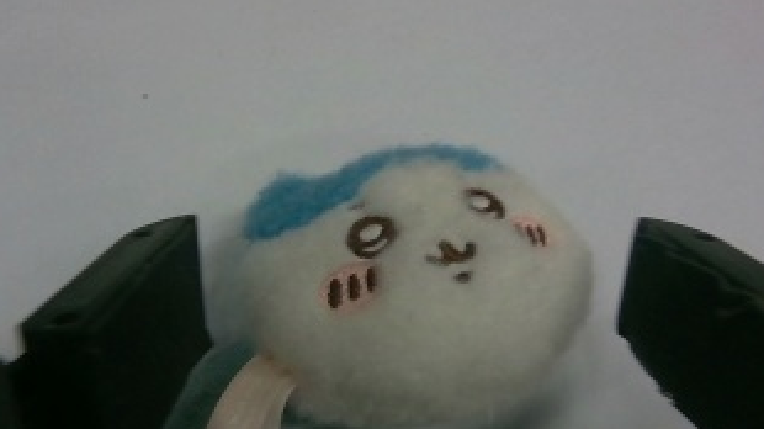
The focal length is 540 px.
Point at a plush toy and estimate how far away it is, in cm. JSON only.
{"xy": [410, 279], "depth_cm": 8.7}
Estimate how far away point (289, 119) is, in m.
0.14
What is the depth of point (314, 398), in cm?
8.5
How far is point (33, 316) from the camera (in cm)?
6.4
